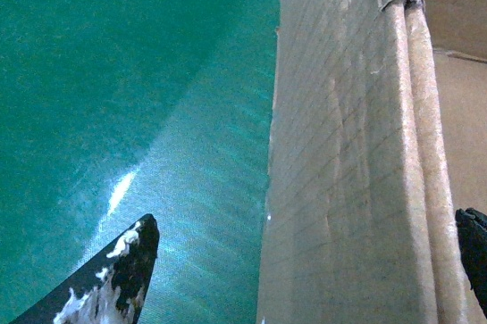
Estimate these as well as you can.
What is the forward (approach-axis) distance from the jaw tips to the green conveyor near (102, 56)?
20.5 centimeters
Which way should the end effector shift to line up with the green conveyor near (102, 56), left or right?
left
